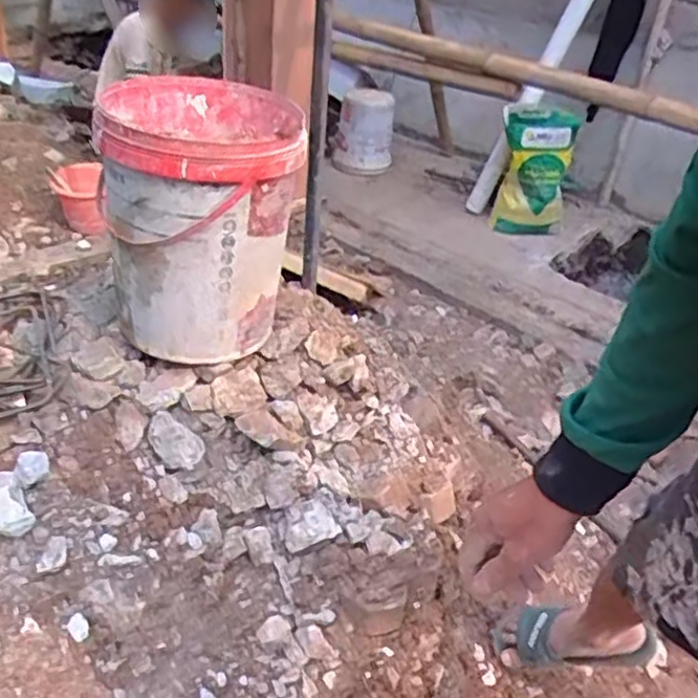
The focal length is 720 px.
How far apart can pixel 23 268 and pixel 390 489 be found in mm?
2039

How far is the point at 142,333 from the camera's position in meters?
1.156

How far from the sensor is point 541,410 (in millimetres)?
2210

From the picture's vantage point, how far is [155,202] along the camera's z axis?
100.8 cm

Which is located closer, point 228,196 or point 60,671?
point 60,671

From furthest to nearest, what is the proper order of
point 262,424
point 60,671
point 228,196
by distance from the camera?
point 262,424 → point 228,196 → point 60,671

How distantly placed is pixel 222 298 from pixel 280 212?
0.157 m

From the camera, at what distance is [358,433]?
1277 mm

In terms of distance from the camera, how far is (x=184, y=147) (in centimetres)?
95.1

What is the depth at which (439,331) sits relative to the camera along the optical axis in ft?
8.401

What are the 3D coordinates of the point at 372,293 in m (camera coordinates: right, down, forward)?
(0.083, -0.195, 2.600)

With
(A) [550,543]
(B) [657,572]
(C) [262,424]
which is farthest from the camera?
(C) [262,424]

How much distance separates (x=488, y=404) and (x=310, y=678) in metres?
1.222

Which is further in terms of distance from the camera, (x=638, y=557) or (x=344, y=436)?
(x=344, y=436)

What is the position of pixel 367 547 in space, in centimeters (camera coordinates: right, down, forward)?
(2.9, 31.1, 110.6)

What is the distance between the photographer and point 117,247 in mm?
1070

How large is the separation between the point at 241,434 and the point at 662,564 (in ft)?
2.237

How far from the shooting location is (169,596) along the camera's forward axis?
0.979m

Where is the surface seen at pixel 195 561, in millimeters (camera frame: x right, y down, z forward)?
(-226, 313, 1028)

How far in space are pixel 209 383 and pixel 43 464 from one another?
304 millimetres

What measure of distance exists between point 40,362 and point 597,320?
224.6cm

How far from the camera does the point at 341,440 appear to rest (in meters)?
1.272
